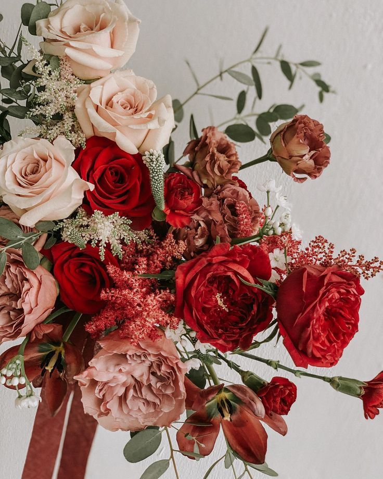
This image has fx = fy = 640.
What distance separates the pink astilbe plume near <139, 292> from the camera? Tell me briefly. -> The pink astilbe plume near <139, 292> has a depth from the camera of 51.5cm.
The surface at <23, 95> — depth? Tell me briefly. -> From where the picture was taken, the surface at <23, 95> is about 56.1cm away.
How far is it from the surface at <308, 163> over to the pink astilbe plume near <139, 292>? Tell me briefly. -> Going straight from the surface at <308, 163> to the pink astilbe plume near <139, 292> covers 18.3cm.
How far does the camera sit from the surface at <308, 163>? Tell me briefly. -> From the lens, the surface at <308, 163> is about 55.4cm away.
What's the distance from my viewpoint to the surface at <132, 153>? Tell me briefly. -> In camera coordinates, the surface at <132, 153> has a depth of 52.8cm.
